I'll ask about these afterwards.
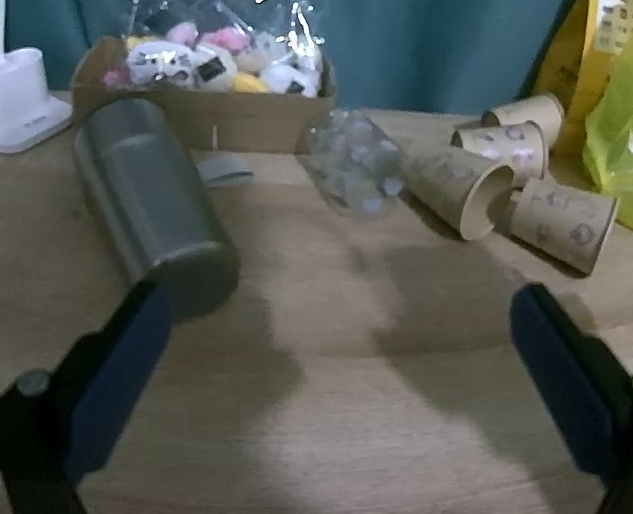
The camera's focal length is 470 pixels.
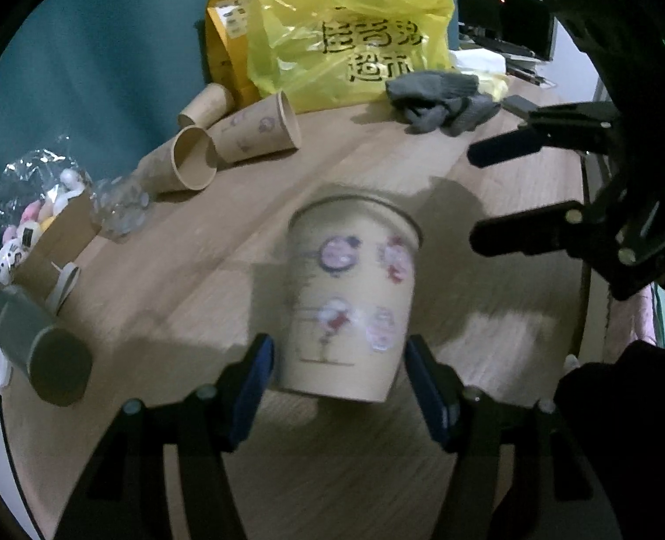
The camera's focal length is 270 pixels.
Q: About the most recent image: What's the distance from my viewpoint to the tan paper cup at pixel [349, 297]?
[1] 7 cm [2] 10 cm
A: [2]
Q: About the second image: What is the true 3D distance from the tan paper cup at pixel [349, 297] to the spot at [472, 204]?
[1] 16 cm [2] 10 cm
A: [1]
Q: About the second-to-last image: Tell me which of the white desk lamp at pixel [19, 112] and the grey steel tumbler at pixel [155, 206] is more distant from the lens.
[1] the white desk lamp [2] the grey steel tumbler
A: [1]
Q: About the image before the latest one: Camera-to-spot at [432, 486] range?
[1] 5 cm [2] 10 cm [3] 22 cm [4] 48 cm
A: [3]
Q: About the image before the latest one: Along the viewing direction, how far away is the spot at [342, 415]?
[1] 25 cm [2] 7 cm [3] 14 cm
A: [1]
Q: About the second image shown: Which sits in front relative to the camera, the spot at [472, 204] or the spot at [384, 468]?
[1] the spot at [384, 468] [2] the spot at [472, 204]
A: [1]
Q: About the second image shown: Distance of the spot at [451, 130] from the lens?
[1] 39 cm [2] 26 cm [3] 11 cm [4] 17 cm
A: [2]
